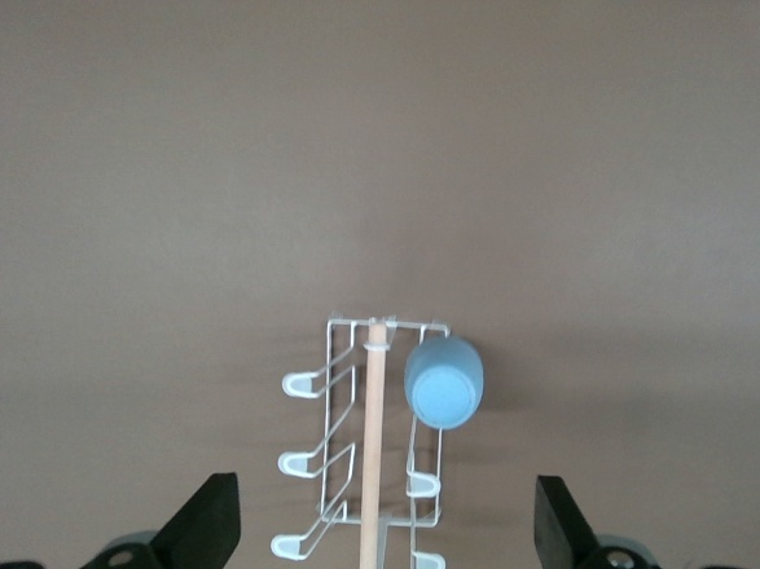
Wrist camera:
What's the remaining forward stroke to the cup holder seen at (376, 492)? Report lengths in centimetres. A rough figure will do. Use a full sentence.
The approach depth from the fingertips to the cup holder seen at (376, 492) is about 23 cm.
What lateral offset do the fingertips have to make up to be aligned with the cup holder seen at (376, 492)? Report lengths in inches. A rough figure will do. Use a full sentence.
The lateral move that lines the hand up with the cup holder seen at (376, 492) is 1 in left.
